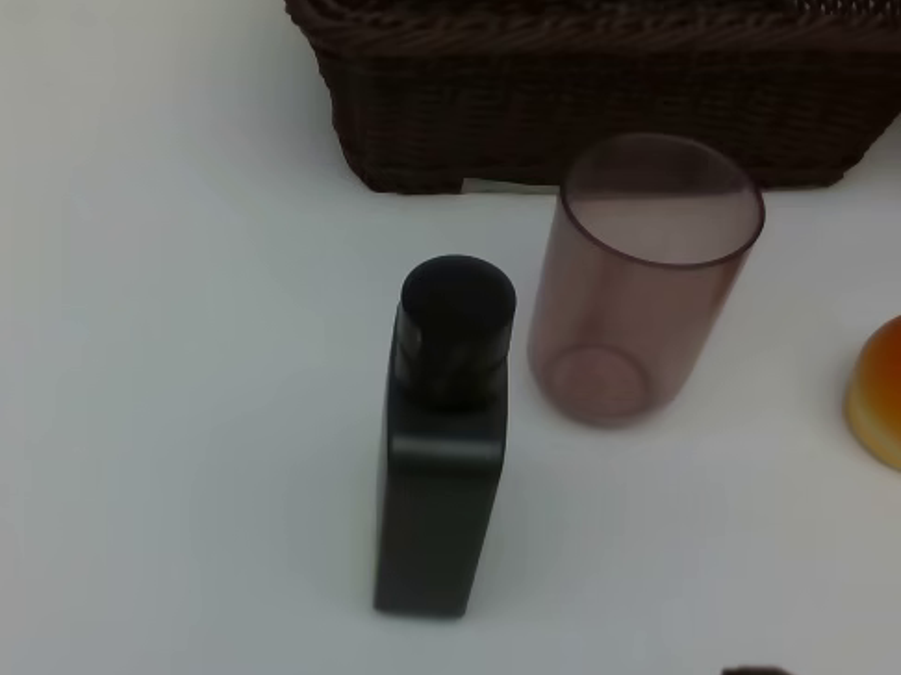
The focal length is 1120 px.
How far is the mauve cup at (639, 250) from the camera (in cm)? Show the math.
Real size ~ 10.7 cm
Endpoints: (560, 410), (694, 141)
Size in the image = sqrt((694 - 560)**2 + (410 - 141)**2) = 301 px
Distance = focal length * real size / size in the image = 1120 * 10.7 / 301 = 39.8 cm
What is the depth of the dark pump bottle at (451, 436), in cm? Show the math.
Real size ~ 3.4 cm
Endpoints: (384, 431), (504, 440)
Size in the image = sqrt((504 - 384)**2 + (440 - 431)**2) = 120 px
Distance = focal length * real size / size in the image = 1120 * 3.4 / 120 = 31.7 cm
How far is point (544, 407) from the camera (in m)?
0.440
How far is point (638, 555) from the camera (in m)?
0.401
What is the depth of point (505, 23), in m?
0.422
